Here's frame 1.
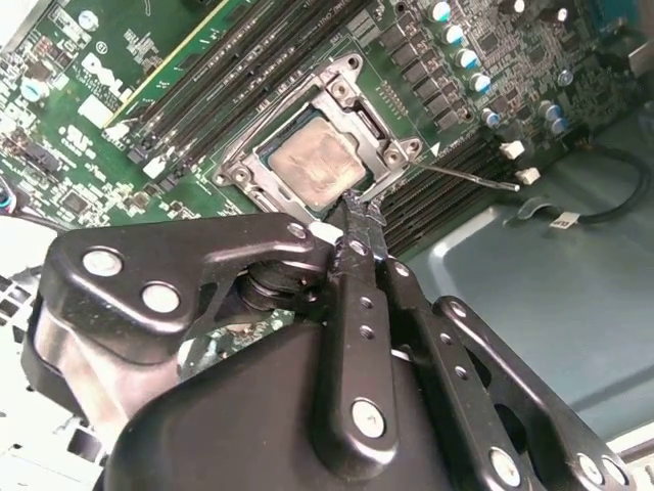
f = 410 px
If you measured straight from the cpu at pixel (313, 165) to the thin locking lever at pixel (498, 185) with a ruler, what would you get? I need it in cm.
About 11 cm.
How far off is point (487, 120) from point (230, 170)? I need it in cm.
About 14 cm.
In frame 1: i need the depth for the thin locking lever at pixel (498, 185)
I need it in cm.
About 24 cm.
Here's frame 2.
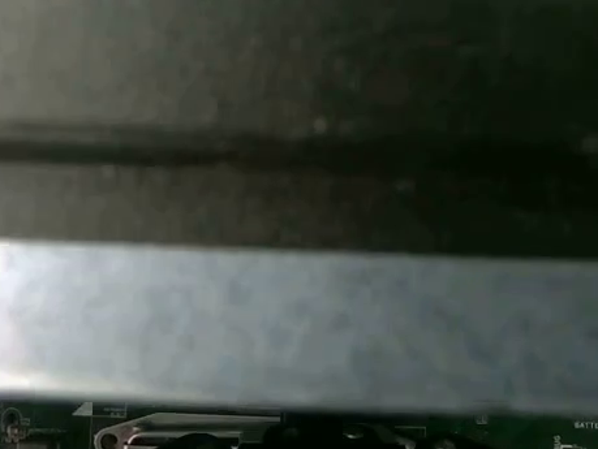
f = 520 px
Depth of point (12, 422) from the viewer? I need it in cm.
About 16 cm.
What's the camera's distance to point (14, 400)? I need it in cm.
About 16 cm.
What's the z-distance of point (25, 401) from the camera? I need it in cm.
About 16 cm.
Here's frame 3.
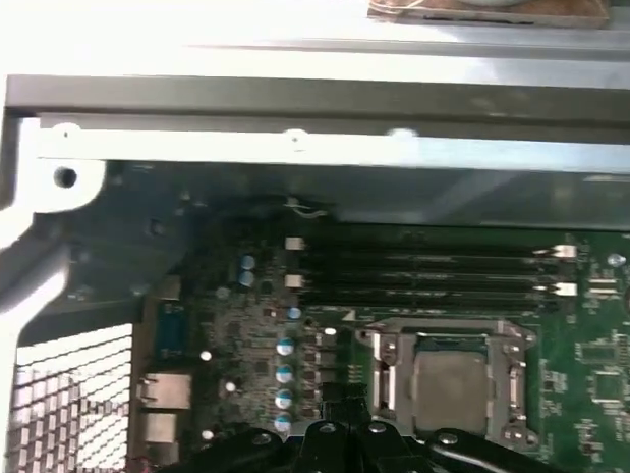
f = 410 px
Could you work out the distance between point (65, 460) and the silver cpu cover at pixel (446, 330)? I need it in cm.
About 19 cm.
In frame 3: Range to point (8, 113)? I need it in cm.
About 9 cm.
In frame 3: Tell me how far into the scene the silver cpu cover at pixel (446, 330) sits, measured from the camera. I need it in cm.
About 23 cm.
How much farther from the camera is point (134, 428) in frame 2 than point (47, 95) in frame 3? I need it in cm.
8 cm.
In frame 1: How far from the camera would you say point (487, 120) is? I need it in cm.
About 21 cm.
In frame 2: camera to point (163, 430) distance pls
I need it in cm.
About 17 cm.
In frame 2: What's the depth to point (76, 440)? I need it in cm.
About 16 cm.
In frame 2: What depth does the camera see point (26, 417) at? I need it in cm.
About 16 cm.
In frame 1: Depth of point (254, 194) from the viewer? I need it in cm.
About 23 cm.
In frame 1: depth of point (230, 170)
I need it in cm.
About 22 cm.
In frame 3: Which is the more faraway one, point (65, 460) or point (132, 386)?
Point (132, 386).
